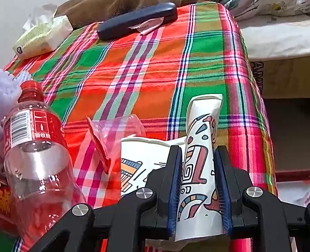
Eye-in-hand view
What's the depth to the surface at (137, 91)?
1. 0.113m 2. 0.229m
2
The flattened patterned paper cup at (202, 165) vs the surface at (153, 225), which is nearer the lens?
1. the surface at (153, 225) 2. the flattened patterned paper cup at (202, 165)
1
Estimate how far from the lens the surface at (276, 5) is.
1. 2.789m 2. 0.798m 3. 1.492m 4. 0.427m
4
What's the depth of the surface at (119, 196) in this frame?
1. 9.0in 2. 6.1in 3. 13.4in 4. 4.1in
2
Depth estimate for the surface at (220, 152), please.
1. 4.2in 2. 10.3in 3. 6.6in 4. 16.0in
1
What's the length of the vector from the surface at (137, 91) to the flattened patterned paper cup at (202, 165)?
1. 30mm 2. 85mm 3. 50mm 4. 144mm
4
